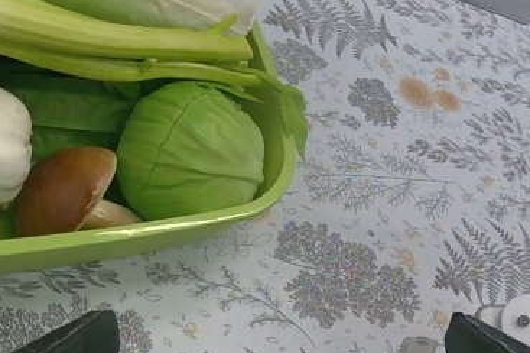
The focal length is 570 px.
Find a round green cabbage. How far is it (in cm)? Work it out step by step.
Position in the image: (191, 149)
Endpoints: (119, 158), (262, 137)
Span in pixels = sqrt((262 - 119)^2 + (158 - 137)^2) = 145 px
True span ≈ 9.2 cm
Distance = focal length * true span / span in pixels = 570 * 9.2 / 145 = 36.2 cm
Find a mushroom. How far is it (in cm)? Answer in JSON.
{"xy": [59, 200], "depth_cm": 31.8}
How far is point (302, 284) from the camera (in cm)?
43.3
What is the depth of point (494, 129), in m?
0.61
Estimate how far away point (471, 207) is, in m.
0.54
